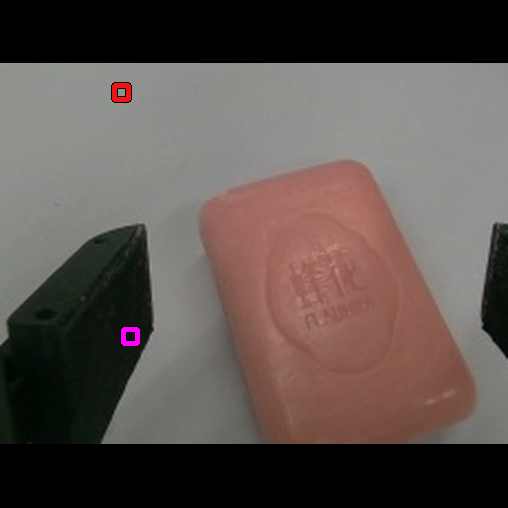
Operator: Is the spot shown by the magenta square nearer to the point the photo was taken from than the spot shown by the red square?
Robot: yep
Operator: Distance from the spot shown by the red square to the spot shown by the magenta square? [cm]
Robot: 12.5
